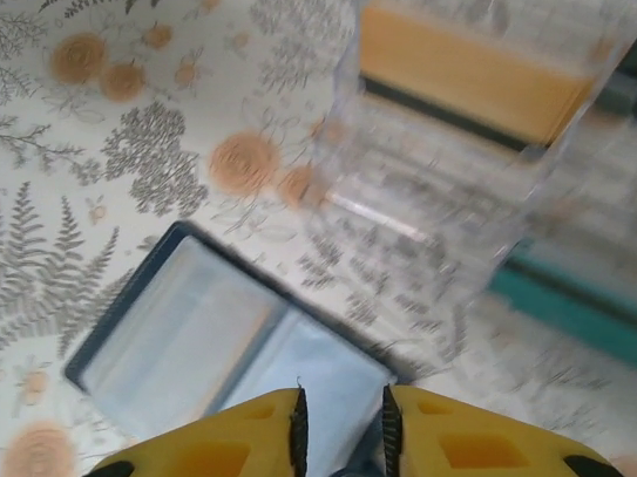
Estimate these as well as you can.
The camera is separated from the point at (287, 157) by 27 centimeters.
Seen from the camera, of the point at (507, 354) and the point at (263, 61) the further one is the point at (263, 61).
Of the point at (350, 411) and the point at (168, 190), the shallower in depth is the point at (350, 411).
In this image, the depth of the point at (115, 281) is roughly 27 centimeters.
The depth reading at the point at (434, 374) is 23 centimeters.
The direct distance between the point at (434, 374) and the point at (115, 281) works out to 18 centimeters.
